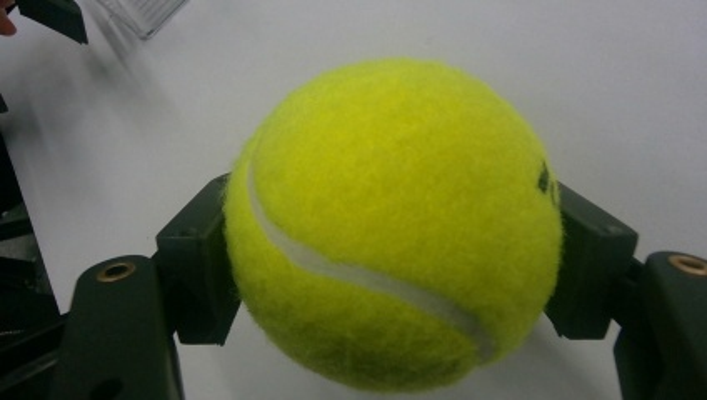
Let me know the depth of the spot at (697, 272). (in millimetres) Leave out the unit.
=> 63
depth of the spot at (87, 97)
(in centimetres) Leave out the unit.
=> 27.6
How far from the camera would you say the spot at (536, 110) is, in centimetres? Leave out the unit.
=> 15.1
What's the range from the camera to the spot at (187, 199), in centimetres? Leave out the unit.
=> 20.1
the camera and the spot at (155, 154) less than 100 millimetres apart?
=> no
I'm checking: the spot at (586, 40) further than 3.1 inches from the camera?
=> yes
